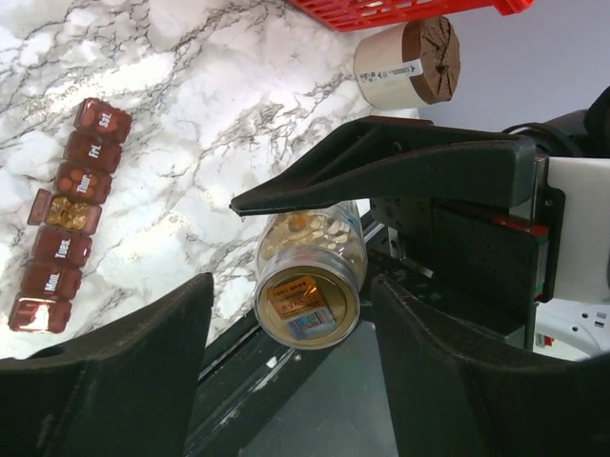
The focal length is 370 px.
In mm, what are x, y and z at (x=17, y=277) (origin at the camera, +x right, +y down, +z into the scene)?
(-242, 37, 307)

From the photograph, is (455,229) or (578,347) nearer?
(455,229)

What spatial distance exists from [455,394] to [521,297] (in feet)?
0.34

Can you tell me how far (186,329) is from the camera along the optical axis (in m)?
0.11

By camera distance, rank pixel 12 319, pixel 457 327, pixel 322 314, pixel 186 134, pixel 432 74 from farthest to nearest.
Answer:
1. pixel 432 74
2. pixel 186 134
3. pixel 12 319
4. pixel 322 314
5. pixel 457 327

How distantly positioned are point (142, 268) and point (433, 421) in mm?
358

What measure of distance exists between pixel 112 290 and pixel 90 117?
0.16 metres

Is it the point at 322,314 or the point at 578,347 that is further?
the point at 578,347

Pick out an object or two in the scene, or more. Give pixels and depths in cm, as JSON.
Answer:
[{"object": "containers", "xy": [91, 151], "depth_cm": 31.4}]

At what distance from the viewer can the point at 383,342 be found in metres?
0.12

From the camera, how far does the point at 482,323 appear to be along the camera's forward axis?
15.4cm

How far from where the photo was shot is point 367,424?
0.67m

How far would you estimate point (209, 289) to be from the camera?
139 mm

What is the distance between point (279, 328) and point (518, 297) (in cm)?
9.6

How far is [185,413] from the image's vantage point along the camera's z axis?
0.11 meters

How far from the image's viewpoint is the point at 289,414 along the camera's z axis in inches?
21.13

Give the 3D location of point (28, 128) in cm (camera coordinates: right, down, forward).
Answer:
(-22.8, -8.6, 30.1)

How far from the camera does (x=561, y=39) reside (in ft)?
1.73
